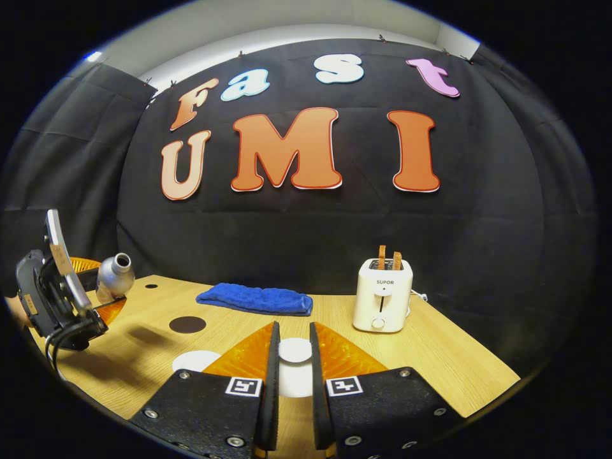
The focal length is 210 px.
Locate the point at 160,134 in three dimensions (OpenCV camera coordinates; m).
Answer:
(-0.752, -0.585, 0.761)

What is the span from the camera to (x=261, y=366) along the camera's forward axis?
0.084m

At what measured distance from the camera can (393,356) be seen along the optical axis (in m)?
0.283

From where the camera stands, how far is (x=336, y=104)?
546mm

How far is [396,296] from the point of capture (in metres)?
0.360

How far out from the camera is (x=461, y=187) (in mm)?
455

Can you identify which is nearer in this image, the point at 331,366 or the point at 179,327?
the point at 331,366

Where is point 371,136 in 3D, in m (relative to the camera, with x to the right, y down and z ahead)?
(0.197, -0.308, 0.521)

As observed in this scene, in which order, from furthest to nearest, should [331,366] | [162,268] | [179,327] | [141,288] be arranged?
[162,268]
[141,288]
[179,327]
[331,366]

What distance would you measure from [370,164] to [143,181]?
3.432 ft

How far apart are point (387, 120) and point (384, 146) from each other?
0.352 feet

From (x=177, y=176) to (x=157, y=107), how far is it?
29.89 inches

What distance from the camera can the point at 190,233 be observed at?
0.710m

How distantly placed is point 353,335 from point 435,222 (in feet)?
1.335

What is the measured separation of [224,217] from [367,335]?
60.6cm

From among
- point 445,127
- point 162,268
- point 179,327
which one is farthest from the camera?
point 162,268

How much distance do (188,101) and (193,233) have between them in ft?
2.713

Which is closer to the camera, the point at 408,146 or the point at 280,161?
the point at 408,146

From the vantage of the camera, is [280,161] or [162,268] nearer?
[280,161]

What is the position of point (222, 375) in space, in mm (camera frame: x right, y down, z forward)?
(-40, 83, 70)

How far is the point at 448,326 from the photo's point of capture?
1.116 ft

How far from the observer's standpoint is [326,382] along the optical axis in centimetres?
6.7

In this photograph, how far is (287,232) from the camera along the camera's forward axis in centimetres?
63.4
